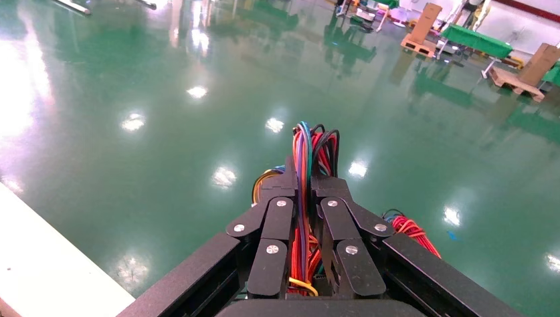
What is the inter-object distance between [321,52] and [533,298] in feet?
11.54

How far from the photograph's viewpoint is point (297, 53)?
387.9cm

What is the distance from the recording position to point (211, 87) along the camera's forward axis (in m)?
2.62

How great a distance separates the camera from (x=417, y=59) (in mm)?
5175

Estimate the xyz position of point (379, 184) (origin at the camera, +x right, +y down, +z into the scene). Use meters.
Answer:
(0.730, 0.195, 2.143)

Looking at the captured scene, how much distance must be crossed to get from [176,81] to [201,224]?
1530mm

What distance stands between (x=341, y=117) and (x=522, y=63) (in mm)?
5573

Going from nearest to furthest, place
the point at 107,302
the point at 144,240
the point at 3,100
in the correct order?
the point at 107,302 < the point at 144,240 < the point at 3,100

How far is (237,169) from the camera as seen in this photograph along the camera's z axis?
1.89m

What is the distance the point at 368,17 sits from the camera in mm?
6477

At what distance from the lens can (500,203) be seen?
234.5cm

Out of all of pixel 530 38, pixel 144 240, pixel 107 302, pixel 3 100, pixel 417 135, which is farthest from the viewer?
pixel 530 38

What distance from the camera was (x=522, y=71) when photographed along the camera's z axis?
5.17 metres

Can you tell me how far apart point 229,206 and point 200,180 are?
10.13 inches

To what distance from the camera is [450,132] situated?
3.19 metres

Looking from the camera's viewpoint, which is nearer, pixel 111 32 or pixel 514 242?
pixel 514 242

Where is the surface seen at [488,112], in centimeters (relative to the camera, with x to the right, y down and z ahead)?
(290.7, -64.8, 401.2)

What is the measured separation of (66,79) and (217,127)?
46.82 inches

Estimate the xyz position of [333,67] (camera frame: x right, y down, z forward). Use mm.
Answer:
(701, -1197, 3829)

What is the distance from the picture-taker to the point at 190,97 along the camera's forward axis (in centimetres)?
241.7

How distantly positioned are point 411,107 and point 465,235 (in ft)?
6.24
